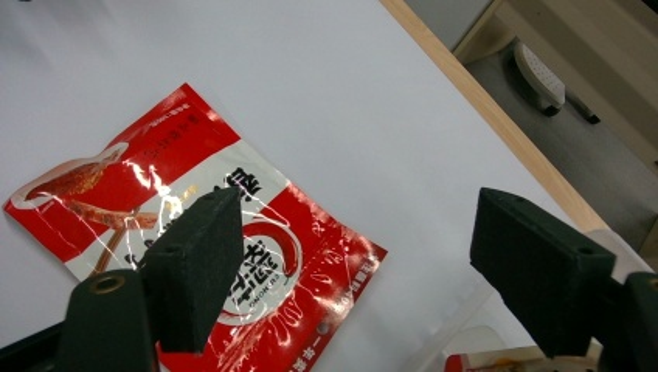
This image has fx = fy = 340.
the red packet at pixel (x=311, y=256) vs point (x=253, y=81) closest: The red packet at pixel (x=311, y=256).
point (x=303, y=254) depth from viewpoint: 26.2 centimeters.
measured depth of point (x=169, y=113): 27.0 centimeters.
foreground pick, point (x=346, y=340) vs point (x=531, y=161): Point (x=346, y=340).
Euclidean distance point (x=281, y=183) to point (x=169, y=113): 10.5 centimeters.
